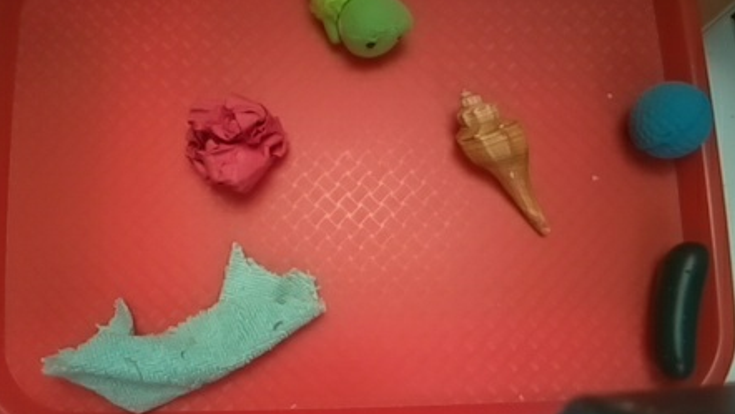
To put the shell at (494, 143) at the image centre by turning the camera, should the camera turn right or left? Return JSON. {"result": "right"}
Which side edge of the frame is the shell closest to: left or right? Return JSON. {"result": "right"}
